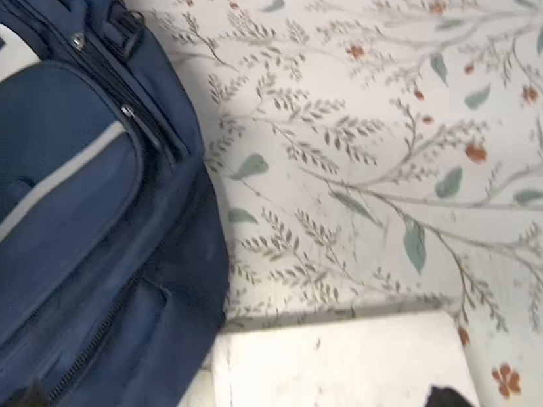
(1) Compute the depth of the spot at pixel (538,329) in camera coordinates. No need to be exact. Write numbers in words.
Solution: Thirty centimetres.
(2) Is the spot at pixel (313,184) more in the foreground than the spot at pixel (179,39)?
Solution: Yes.
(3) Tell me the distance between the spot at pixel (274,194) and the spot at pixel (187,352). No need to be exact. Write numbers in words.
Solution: Thirteen centimetres.
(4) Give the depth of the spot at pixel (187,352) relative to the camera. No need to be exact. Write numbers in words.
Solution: Twenty-five centimetres.
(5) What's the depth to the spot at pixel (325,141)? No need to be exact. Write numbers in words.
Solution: Thirty-five centimetres.
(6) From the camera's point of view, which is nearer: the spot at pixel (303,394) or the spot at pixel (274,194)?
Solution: The spot at pixel (303,394).
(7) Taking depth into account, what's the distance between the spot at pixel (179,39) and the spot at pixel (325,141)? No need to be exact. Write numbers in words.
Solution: Sixteen centimetres.
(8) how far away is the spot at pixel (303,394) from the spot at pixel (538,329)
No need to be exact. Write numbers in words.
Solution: Sixteen centimetres.
